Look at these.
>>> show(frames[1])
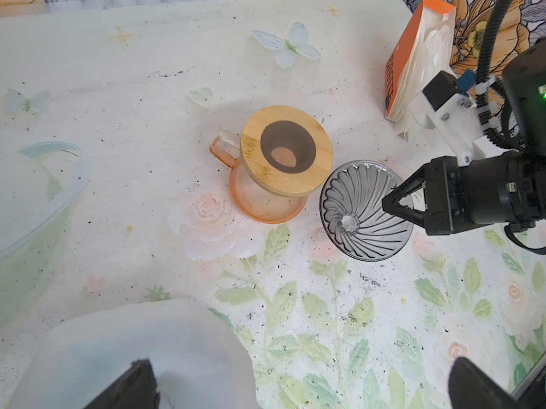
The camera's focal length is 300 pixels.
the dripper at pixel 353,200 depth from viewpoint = 356 mm
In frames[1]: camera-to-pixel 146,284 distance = 336 mm
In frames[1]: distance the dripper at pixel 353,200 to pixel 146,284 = 247 mm
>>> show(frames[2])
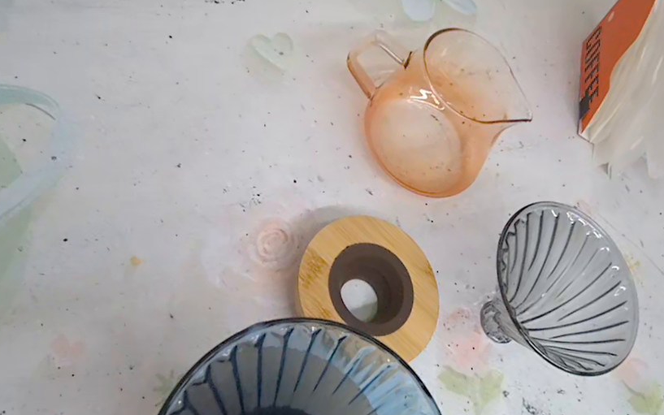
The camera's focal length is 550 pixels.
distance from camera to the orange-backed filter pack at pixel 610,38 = 523 mm
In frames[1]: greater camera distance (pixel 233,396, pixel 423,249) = pixel 423,249
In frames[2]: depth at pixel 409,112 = 469 mm
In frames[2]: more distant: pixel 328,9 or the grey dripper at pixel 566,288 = pixel 328,9
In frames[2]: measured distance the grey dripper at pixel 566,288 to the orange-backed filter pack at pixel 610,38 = 270 mm
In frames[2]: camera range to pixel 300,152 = 417 mm
